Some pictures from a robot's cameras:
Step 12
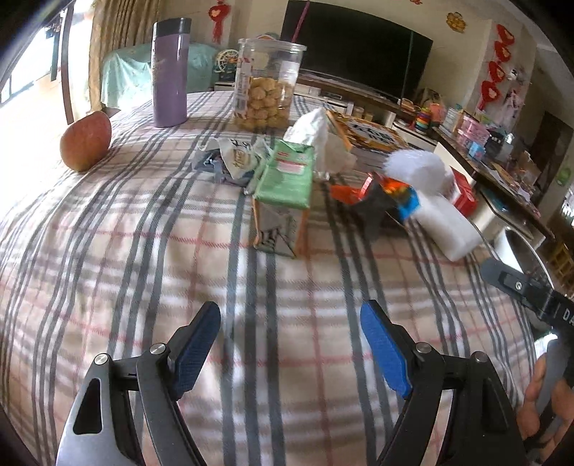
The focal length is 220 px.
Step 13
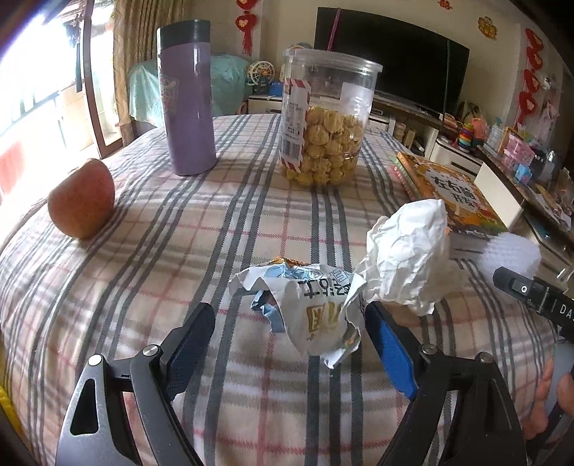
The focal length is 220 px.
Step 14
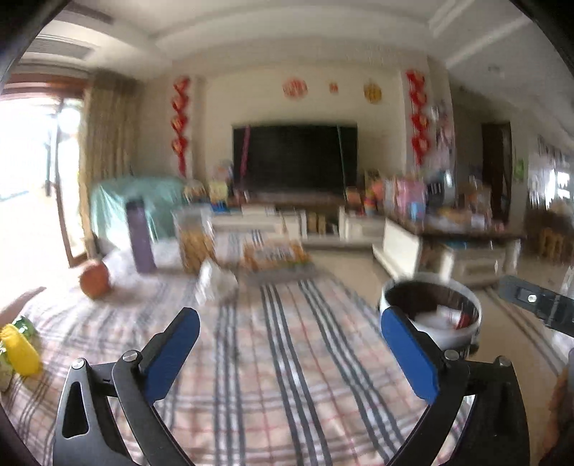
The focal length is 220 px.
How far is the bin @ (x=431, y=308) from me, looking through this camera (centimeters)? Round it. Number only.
40
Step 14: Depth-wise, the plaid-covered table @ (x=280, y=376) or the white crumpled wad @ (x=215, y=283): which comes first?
plaid-covered table
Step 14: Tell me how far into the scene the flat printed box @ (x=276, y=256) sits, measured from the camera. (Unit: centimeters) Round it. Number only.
54
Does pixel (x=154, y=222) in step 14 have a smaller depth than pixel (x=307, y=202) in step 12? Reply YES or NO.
NO.
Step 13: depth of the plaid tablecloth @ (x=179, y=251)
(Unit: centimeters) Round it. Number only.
17
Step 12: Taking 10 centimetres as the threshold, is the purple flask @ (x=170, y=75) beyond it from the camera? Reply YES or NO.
YES.
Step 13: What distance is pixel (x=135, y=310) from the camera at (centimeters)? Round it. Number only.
12
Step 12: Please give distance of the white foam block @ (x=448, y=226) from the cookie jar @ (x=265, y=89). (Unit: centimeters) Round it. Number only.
29
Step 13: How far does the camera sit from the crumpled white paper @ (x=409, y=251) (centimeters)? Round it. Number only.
12
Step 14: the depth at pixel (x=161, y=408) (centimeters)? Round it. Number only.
17
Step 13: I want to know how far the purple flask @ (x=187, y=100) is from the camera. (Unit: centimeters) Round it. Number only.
19
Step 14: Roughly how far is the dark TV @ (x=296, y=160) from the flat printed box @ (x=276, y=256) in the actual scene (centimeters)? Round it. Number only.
162
